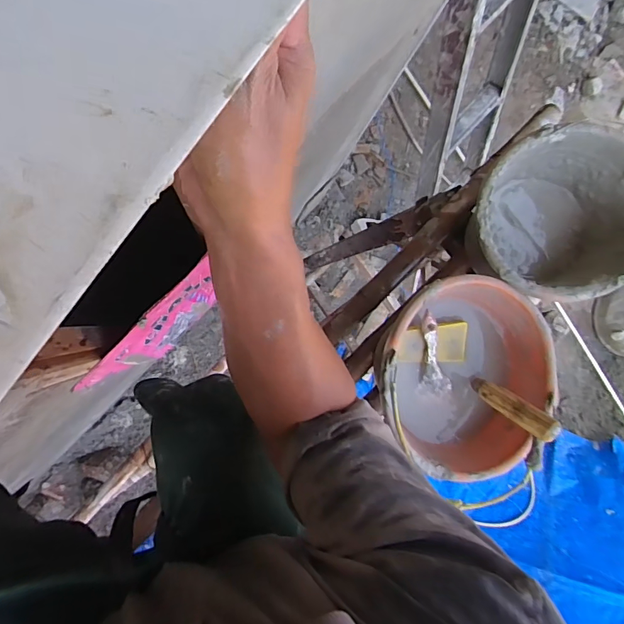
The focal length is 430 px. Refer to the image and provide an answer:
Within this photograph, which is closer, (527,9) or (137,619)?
(137,619)

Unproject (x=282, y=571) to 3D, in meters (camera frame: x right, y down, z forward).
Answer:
(-0.018, 0.164, 0.269)

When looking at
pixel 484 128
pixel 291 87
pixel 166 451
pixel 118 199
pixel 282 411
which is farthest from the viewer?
pixel 484 128

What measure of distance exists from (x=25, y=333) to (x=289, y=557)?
22.4cm

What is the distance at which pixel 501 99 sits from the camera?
4.665 ft

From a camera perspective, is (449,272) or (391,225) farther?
(391,225)

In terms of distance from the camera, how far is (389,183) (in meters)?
2.512

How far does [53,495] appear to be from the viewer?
2.218 m

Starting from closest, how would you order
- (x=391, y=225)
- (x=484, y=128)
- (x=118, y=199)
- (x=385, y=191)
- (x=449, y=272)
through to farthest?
(x=118, y=199) → (x=449, y=272) → (x=391, y=225) → (x=484, y=128) → (x=385, y=191)

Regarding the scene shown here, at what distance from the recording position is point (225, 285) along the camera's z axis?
0.833ft

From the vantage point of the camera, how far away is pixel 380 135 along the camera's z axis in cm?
249.8

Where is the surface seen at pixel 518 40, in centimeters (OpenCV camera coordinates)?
(60.4, -79.2, 125.9)

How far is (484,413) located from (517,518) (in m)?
1.982

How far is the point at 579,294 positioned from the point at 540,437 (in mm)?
211

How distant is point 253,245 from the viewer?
0.218m

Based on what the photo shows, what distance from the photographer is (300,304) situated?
0.880ft

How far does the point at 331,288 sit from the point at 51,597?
7.053 ft

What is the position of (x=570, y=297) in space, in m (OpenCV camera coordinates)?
(0.361, -0.019, 0.596)

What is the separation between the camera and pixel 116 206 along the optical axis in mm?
130

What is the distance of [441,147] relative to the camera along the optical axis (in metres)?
1.347

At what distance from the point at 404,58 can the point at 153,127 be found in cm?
109.8

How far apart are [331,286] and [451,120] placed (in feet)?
4.442

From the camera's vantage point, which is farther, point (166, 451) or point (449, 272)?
point (449, 272)
